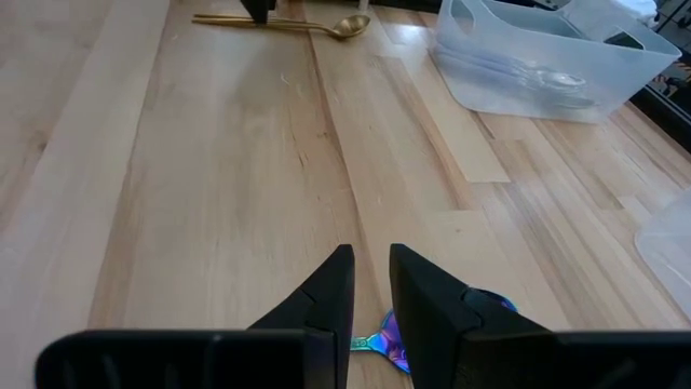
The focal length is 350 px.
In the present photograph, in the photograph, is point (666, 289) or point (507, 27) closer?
point (666, 289)

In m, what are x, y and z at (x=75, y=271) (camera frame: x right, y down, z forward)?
(-0.127, 0.036, 0.165)

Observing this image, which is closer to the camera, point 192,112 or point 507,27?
point 192,112

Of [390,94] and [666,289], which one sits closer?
[666,289]

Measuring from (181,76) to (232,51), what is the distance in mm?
59

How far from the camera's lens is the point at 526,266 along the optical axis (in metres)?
0.225

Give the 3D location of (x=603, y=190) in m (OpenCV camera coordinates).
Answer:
(0.220, -0.005, 0.295)

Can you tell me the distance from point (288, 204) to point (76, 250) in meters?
0.110

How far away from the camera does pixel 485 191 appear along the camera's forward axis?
26.3 centimetres

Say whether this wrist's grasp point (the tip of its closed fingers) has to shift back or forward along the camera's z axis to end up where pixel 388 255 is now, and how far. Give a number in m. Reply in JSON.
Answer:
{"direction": "forward", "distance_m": 0.099}

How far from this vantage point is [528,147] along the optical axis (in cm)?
31.4

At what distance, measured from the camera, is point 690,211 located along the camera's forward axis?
8.79 inches

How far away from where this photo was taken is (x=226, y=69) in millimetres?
293

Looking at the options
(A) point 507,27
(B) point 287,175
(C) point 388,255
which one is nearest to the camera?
(C) point 388,255

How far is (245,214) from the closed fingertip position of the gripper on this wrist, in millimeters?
118

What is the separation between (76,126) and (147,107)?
44 millimetres

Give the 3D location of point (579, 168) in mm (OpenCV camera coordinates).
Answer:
(209, -25, 309)

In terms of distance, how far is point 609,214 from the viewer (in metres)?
0.277

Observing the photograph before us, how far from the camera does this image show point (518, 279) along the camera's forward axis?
217 mm

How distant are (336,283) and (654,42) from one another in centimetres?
43.5

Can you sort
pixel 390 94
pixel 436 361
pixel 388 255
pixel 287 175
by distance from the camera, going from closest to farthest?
pixel 436 361, pixel 388 255, pixel 287 175, pixel 390 94

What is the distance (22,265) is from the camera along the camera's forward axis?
0.161 m

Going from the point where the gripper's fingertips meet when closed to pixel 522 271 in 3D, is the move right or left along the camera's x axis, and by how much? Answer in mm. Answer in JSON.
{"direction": "right", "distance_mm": 102}

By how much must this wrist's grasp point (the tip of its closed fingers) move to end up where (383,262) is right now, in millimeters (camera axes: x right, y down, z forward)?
(13, 20, 95)

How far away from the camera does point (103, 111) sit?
0.765 ft

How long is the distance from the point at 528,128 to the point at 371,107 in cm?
15.6

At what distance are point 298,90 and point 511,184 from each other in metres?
0.188
